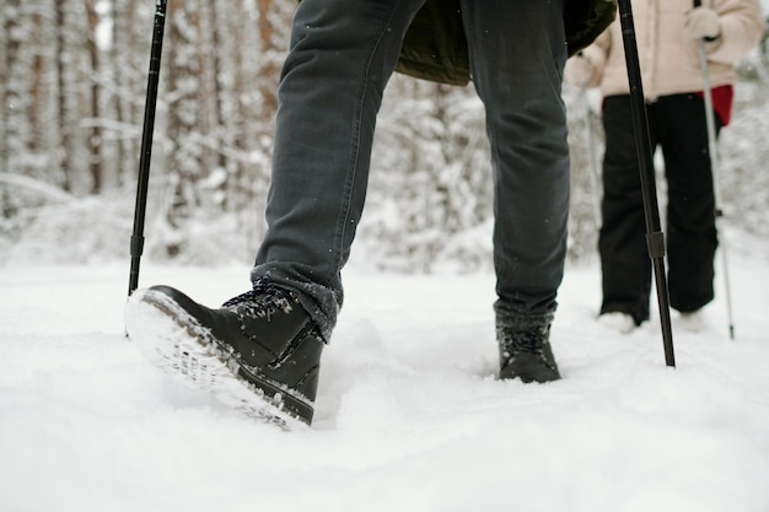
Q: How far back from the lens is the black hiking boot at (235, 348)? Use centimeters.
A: 93.0 cm, roughly.
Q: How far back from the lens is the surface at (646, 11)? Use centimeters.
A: 225.2 cm, roughly.
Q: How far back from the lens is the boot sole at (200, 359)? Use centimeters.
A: 89.0 cm, roughly.
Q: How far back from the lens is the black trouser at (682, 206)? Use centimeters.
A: 224.4 cm, roughly.
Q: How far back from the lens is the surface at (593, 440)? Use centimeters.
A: 89.0 cm, roughly.
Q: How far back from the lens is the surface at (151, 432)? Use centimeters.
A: 90.5 cm, roughly.
